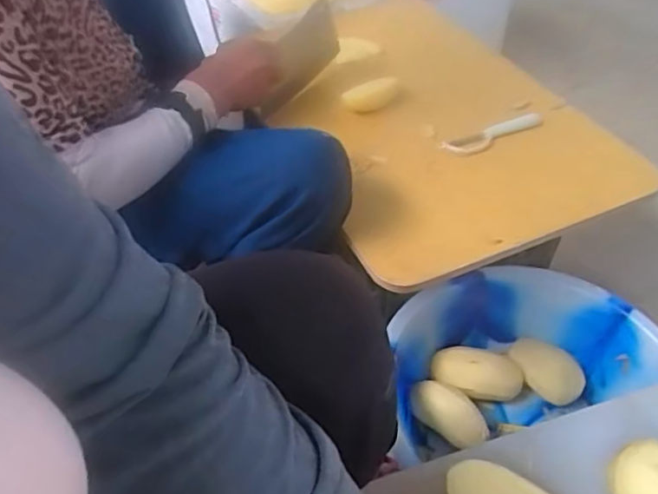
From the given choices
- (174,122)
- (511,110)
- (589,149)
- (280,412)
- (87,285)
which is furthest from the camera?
(511,110)

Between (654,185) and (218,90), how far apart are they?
1.717ft

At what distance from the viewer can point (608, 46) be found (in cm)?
152.8

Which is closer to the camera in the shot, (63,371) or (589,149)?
(63,371)

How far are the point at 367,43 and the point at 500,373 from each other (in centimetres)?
53.5

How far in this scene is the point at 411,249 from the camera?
640 mm

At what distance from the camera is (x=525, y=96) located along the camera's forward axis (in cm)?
85.4

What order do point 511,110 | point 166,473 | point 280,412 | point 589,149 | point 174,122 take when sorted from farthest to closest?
point 511,110 → point 589,149 → point 174,122 → point 280,412 → point 166,473

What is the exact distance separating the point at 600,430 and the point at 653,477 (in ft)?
0.299

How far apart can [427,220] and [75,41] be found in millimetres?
425

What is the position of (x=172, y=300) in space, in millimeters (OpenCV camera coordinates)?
(-70, 24, 262)

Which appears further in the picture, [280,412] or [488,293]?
[488,293]

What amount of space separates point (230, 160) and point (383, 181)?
20.9 centimetres

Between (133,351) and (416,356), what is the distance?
1.955 ft

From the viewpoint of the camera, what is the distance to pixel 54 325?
211 millimetres

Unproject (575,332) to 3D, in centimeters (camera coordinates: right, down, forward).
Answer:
(33.4, 11.7, 81.1)

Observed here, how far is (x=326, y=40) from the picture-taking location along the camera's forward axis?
2.930ft

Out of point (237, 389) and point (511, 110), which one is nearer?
point (237, 389)

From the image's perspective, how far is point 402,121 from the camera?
806 millimetres

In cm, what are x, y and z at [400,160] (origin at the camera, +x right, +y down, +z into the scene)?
(9.2, -11.1, 75.8)

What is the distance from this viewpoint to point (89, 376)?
0.762ft

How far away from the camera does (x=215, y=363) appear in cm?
26.9

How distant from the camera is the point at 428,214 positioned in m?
0.684
